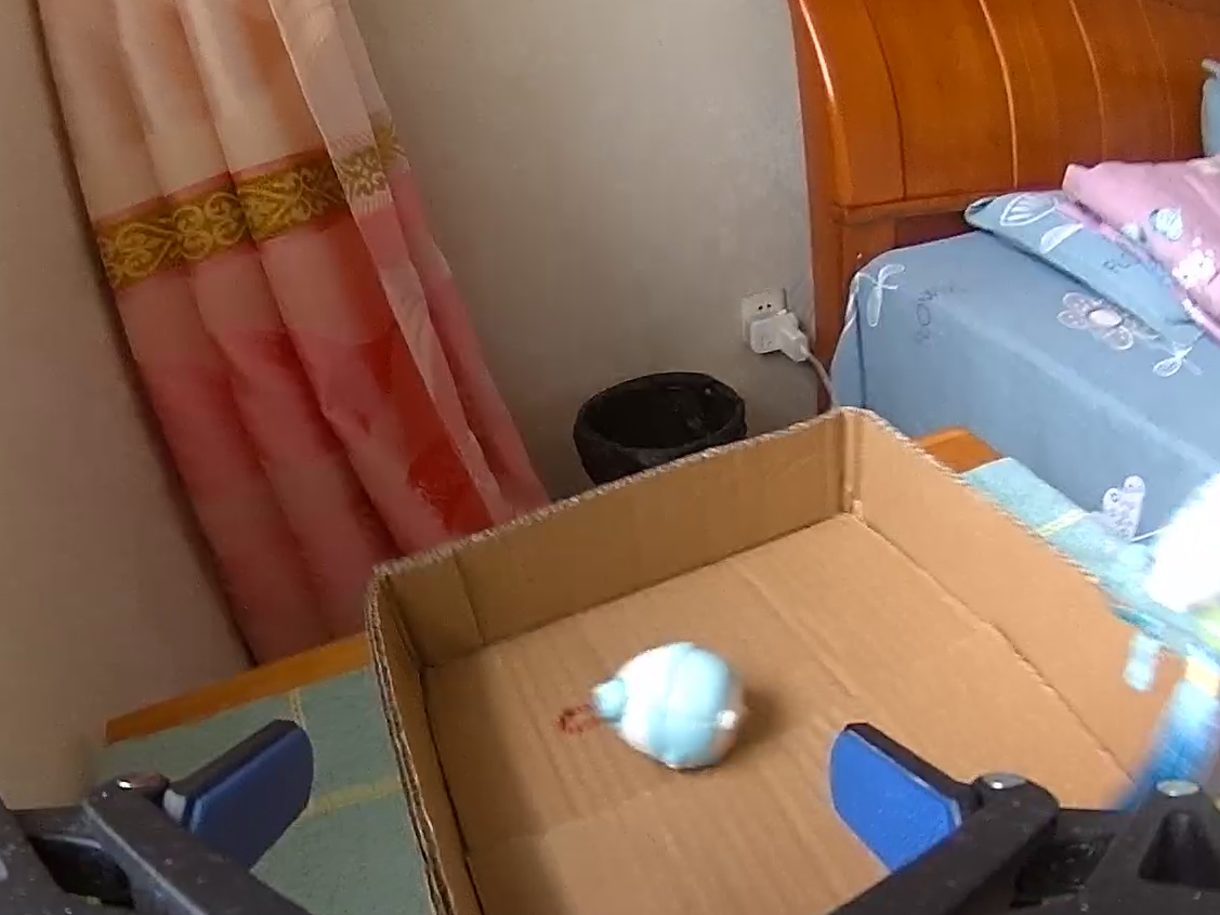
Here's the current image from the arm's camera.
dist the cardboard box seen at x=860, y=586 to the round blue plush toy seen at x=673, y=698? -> approximately 14.2 cm
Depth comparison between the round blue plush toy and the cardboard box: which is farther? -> the cardboard box
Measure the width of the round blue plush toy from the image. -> approximately 4.9 cm
